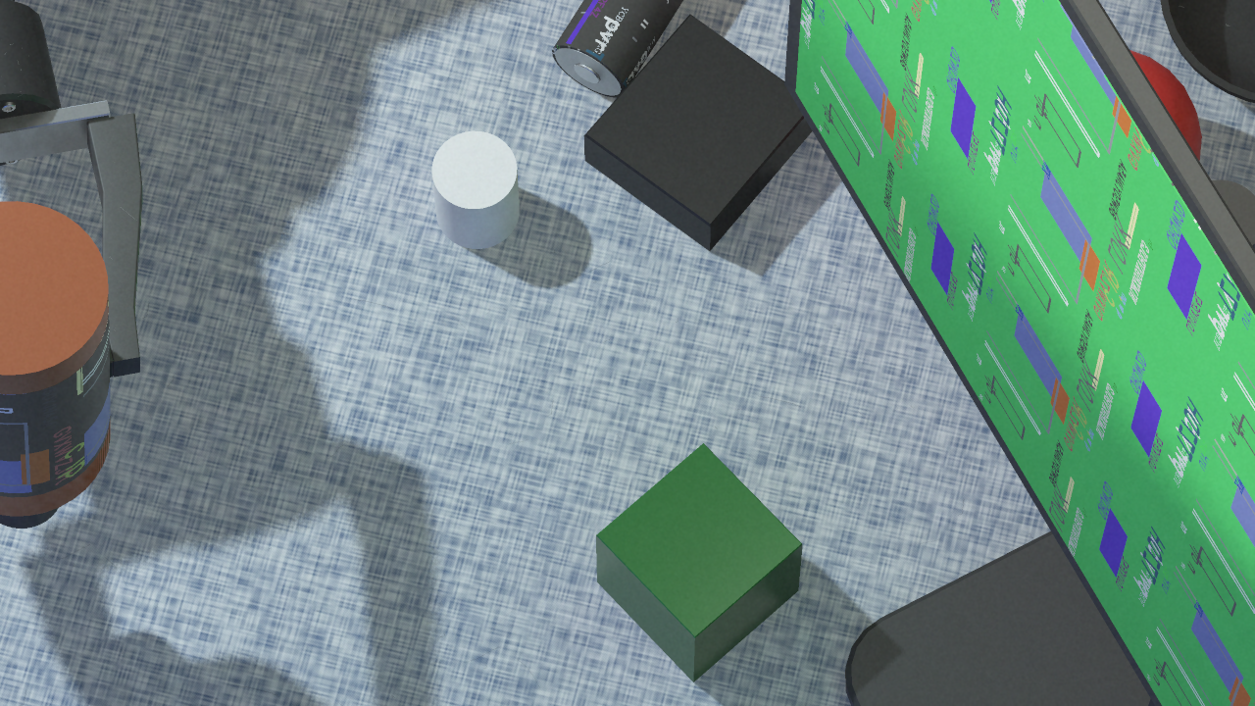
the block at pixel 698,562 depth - 5.9 feet
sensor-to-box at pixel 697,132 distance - 6.3 feet
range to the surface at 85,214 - 6.3 feet
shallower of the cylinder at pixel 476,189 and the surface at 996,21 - The surface at 996,21
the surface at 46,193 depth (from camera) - 6.3 feet
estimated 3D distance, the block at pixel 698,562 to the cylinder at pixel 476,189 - 0.6 feet
